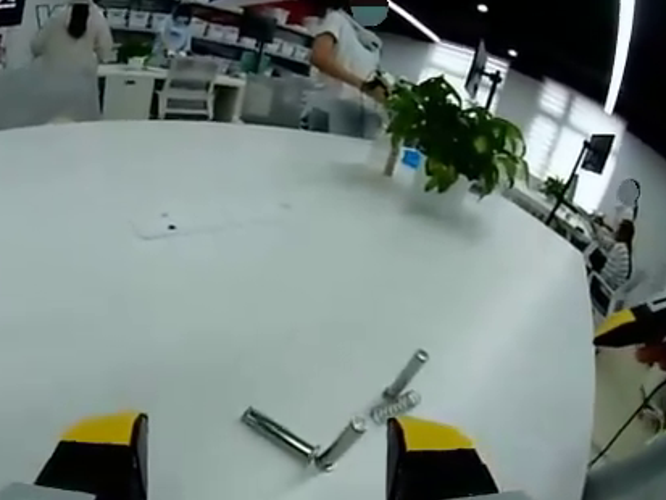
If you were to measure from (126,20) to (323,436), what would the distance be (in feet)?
19.017

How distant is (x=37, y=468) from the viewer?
0.114 m

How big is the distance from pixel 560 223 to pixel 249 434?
3240 mm

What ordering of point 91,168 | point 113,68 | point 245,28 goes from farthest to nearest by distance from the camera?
point 245,28, point 113,68, point 91,168

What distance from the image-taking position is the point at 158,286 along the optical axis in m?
0.301

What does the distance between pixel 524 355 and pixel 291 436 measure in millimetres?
377

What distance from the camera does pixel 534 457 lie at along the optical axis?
265 millimetres

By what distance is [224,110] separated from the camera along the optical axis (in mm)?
2794

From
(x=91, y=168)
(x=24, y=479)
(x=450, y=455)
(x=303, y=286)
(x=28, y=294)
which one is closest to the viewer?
(x=450, y=455)

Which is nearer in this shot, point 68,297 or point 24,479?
point 24,479

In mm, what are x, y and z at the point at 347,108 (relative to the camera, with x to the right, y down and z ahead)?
(87, -668, 1526)

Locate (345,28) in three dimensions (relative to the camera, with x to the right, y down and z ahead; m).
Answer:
(0.107, -1.062, 1.395)

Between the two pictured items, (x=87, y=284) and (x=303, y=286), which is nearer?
(x=87, y=284)

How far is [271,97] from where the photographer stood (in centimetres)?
295.8

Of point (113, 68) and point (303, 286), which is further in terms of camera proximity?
point (113, 68)

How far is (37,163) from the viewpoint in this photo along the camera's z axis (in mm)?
425

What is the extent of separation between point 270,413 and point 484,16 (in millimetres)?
6042

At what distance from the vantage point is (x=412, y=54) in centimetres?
558.1

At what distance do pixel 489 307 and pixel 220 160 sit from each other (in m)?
0.592

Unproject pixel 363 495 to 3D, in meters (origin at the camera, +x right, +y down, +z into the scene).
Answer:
(0.029, 0.170, 0.194)

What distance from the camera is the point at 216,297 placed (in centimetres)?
31.8

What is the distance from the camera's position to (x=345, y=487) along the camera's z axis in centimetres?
19.6

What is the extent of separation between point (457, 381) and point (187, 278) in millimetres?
308
